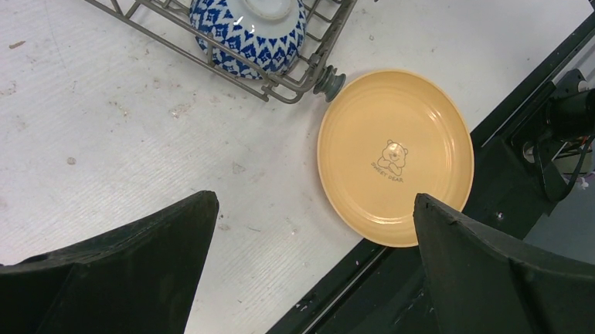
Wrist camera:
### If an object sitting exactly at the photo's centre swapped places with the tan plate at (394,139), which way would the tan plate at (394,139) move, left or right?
left

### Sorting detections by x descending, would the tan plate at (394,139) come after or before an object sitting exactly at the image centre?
before

